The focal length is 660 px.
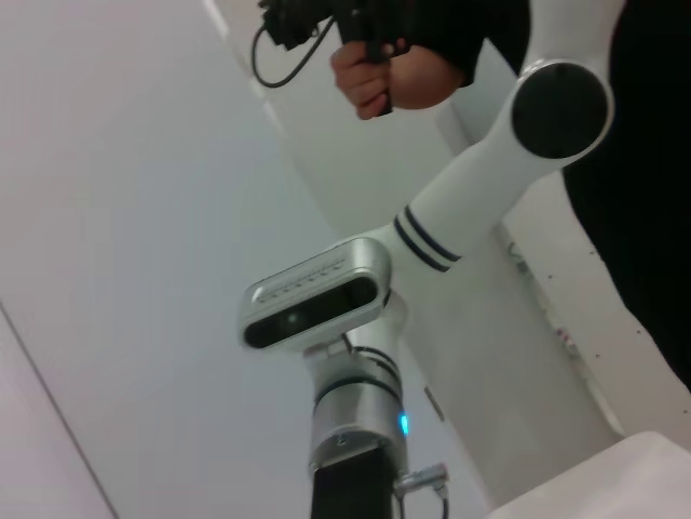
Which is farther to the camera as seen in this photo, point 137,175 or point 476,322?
point 476,322

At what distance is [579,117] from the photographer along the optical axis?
15.50 inches

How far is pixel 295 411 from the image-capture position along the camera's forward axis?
2.481 ft

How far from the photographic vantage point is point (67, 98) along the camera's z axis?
0.75 metres

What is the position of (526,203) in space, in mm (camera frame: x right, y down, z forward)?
(542, -170, 1906)

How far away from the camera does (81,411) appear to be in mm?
765

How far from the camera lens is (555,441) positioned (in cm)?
199.5

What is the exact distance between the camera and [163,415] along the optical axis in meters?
0.76

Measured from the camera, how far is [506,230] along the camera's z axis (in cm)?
194.3

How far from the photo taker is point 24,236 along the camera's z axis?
2.496 feet

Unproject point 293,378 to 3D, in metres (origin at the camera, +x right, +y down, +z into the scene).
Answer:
(-0.052, 0.134, 0.755)

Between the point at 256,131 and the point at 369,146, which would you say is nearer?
the point at 256,131

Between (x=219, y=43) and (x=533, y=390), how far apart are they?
1.56 m

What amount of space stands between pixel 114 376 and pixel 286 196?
0.941ft

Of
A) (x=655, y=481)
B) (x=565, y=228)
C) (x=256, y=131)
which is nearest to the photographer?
(x=655, y=481)

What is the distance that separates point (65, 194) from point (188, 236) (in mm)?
148

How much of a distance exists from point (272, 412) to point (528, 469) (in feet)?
4.74

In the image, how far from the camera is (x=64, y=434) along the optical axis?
0.76 m

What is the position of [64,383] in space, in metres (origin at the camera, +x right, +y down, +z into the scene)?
(-0.316, 0.139, 0.765)

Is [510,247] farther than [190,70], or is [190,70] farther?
[510,247]

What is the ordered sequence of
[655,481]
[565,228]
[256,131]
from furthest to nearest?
[565,228] → [256,131] → [655,481]

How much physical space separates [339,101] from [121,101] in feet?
3.94

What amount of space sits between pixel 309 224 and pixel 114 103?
0.850 feet
